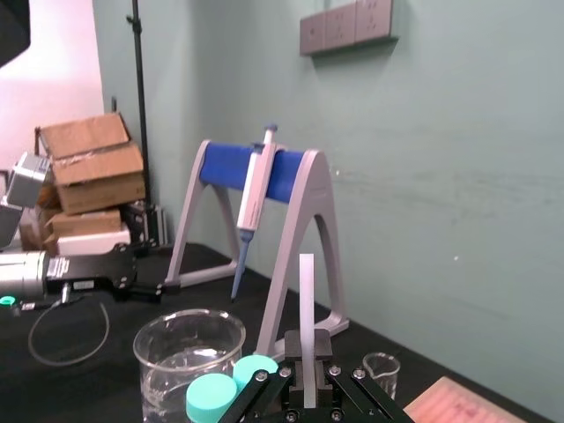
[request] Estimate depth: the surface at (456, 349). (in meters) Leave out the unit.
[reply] 0.715
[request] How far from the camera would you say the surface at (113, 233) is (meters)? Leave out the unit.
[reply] 1.682
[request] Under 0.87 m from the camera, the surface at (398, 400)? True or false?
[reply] True.
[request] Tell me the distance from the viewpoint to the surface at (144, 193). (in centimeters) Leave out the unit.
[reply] 184.2
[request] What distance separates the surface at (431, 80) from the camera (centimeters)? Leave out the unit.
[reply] 67.5
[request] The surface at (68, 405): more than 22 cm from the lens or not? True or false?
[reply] True.
